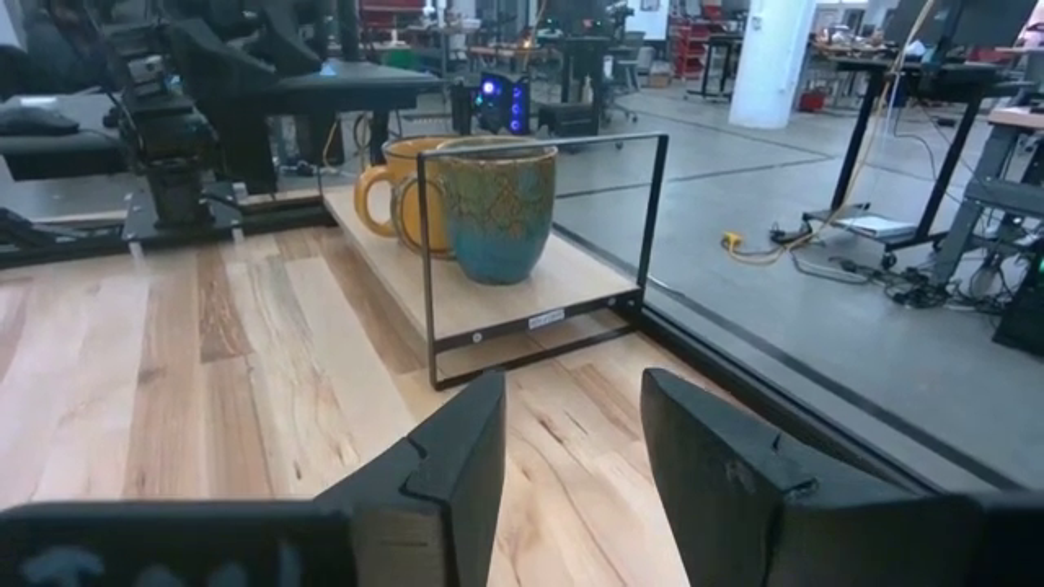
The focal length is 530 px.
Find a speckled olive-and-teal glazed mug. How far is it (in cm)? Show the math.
Pixel: (498, 185)
Opposite edges: (445, 222), (552, 212)
Apparent span = √((552 − 445)² + (222 − 212)²) = 107 px
Physical span ≈ 9.1 cm
Distance from the camera = focal length × physical span ÷ apparent span = 530 × 9.1 ÷ 107 = 45.1 cm
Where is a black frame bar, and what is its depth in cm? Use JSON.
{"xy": [628, 300], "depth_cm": 48.5}
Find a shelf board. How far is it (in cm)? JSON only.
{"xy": [571, 279], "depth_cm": 49.2}
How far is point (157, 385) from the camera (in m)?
0.41
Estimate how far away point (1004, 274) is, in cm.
256.1
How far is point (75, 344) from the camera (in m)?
0.45
